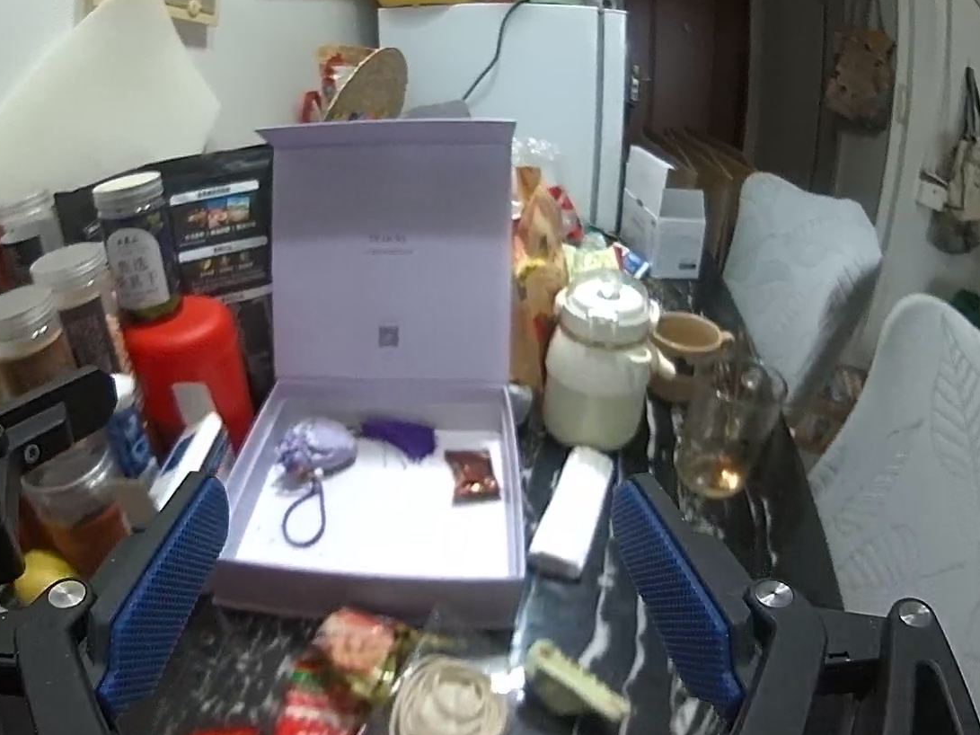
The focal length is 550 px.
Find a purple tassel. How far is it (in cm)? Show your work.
Position in the image: (414, 441)
Edge pixels: (370, 419), (434, 450)
Size in pixels = √((434 - 370)² + (450 - 419)²) = 71 px
True size ≈ 6.9 cm
Depth = focal length × true size / size in pixels = 550 × 6.9 / 71 = 53.5 cm
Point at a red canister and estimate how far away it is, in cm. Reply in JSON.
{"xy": [195, 344], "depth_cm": 41.4}
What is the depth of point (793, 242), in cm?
68.9
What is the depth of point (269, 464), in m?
0.482
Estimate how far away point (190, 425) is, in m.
0.426
